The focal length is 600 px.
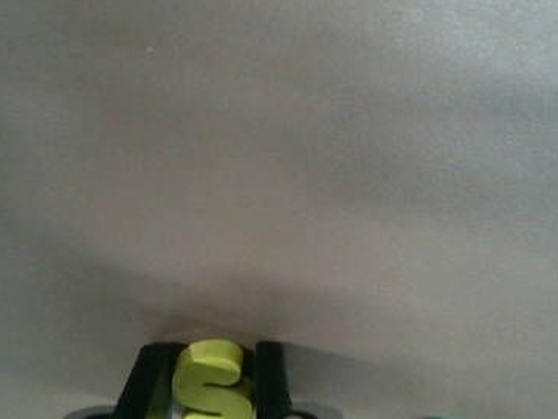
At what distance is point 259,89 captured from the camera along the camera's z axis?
5.33 inches

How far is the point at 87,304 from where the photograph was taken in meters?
0.156

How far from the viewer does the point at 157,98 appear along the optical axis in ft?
0.446

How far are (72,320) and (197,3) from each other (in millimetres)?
87

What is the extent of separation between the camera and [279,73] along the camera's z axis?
0.440 ft

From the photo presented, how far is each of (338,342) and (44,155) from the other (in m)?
0.087

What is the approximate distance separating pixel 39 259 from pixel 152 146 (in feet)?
0.140

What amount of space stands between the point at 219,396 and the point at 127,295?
0.035 metres

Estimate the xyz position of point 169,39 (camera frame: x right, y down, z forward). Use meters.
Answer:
(-0.025, -0.038, 0.131)

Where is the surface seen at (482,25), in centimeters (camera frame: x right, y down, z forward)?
(4.5, -4.0, 13.1)

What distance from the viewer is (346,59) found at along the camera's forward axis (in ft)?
0.436

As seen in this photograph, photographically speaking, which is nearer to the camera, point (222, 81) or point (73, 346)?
point (222, 81)

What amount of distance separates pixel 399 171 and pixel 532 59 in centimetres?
3.8

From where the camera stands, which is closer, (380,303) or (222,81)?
(222,81)

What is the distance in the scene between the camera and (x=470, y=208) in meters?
0.146

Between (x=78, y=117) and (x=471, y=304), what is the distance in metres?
0.107

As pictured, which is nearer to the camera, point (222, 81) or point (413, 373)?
point (222, 81)

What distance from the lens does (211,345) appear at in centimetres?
15.8

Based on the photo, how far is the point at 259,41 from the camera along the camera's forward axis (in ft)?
0.431

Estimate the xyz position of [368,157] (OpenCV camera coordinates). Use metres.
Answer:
(0.021, -0.012, 0.141)

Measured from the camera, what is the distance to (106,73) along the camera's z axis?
0.439 ft
